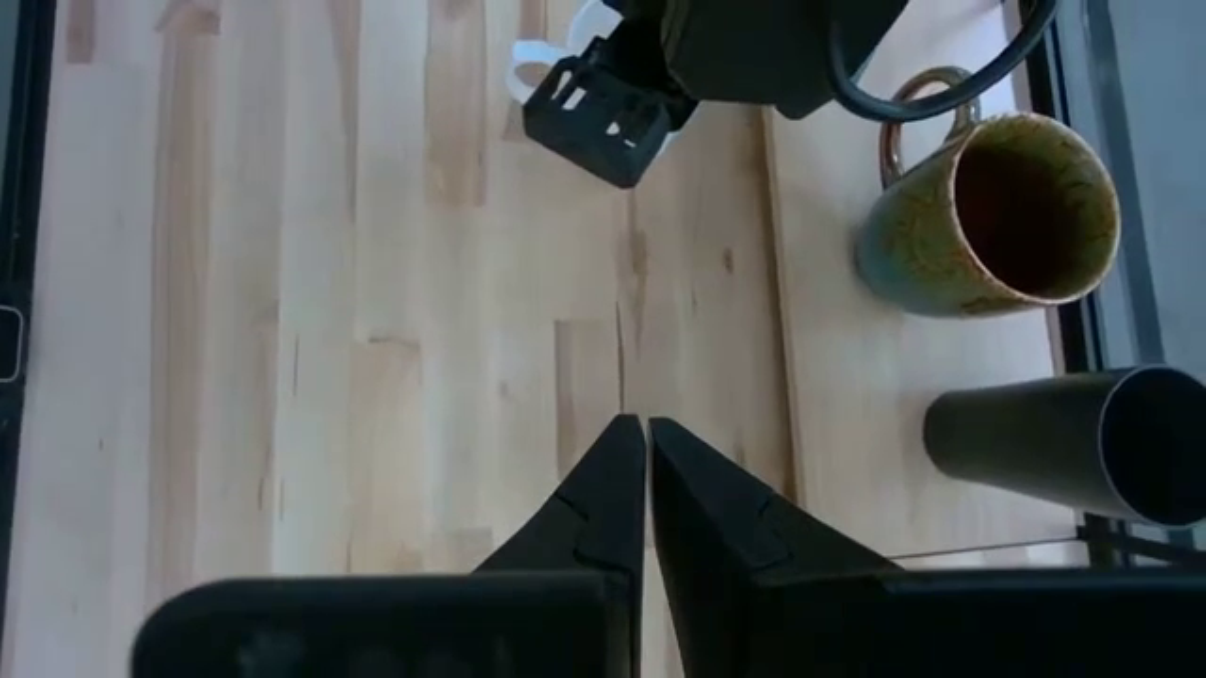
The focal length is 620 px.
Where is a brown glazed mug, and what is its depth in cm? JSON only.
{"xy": [990, 232], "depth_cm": 37.1}
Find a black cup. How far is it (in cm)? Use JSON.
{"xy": [1086, 441], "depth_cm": 28.3}
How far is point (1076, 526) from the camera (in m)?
0.424
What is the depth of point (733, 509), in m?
0.072
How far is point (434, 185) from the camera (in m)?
0.420
